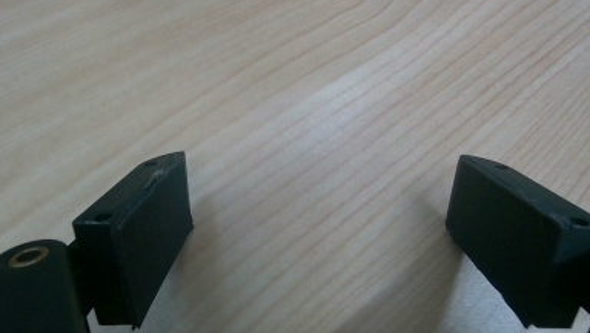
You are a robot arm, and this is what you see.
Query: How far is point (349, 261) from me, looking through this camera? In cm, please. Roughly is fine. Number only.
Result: 10
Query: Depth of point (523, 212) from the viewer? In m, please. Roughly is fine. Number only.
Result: 0.07
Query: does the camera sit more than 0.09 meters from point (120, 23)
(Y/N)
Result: Y
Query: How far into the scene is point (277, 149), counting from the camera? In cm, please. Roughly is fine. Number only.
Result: 11
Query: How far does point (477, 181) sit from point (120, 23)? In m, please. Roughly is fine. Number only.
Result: 0.15
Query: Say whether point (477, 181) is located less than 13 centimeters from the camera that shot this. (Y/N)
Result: Y
